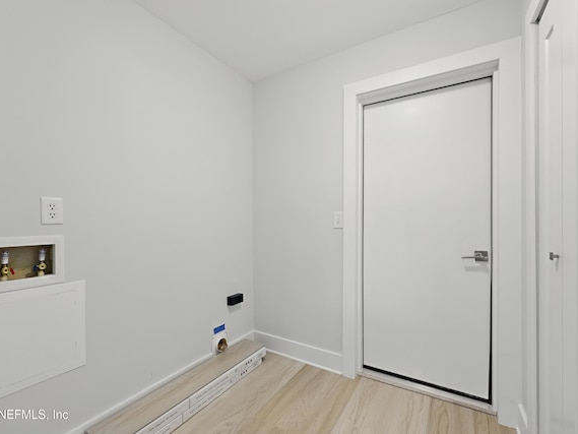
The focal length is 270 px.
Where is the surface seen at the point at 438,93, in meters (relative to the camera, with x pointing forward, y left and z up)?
(1.80, -0.97, 0.80)

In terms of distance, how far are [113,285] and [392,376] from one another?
193 centimetres

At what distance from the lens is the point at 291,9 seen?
164 cm

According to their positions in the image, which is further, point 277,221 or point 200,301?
point 277,221

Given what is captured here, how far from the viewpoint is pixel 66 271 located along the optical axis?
50.8 inches

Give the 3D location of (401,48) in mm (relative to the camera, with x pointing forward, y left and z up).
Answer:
(1816, -739, 1110)

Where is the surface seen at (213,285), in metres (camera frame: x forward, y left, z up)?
(2.10, 0.58, -0.53)

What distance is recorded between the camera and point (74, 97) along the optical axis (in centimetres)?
132

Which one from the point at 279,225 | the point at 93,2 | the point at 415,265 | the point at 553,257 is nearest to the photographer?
the point at 553,257

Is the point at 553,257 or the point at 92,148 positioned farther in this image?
the point at 92,148

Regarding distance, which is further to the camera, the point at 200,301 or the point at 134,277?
the point at 200,301

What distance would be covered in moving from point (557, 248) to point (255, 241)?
76.5 inches

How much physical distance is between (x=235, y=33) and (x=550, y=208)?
6.59ft

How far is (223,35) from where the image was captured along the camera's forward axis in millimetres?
1859

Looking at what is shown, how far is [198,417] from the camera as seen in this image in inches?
62.3

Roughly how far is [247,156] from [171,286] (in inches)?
49.6

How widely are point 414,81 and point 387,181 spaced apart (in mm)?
652

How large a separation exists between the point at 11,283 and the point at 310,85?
2.15 metres

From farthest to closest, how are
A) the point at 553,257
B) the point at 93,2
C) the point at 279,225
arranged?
the point at 279,225
the point at 93,2
the point at 553,257

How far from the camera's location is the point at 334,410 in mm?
1651

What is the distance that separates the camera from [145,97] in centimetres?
163

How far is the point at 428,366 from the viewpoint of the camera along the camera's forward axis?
1840mm

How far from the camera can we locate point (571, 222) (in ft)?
3.12
